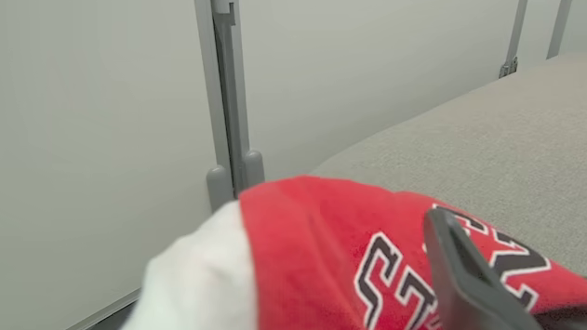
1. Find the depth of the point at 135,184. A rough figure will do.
approximately 718 mm
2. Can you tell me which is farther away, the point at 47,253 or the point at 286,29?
the point at 286,29
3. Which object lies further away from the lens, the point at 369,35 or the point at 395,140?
the point at 369,35
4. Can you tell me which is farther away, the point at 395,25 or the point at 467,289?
the point at 395,25
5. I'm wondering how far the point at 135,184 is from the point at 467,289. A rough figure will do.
approximately 696 mm
